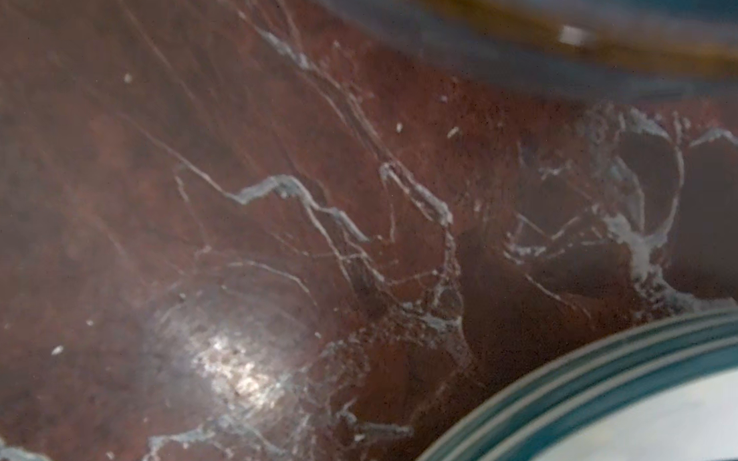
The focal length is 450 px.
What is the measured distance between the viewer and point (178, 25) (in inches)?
4.02

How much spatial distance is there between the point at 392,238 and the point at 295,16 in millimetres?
47

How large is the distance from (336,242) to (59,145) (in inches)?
2.34

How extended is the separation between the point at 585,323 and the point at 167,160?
0.10 metres

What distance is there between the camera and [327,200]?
4.05 inches

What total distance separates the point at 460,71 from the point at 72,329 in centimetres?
10.1

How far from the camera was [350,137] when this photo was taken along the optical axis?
0.10 metres

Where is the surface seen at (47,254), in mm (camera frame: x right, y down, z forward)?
(-68, 6, 107)

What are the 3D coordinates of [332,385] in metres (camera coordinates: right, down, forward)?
(-0.008, 0.035, 0.106)

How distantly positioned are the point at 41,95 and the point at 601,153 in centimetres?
11.9

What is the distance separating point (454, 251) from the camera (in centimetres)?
10.2

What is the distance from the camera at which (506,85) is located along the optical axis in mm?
99

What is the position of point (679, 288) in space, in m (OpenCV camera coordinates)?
(0.076, 0.013, 0.100)

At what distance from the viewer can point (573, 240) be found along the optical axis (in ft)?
0.33

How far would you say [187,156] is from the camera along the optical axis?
104 millimetres

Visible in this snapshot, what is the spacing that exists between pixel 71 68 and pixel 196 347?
5.9 centimetres

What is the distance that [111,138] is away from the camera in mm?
104

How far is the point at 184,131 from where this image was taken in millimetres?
103
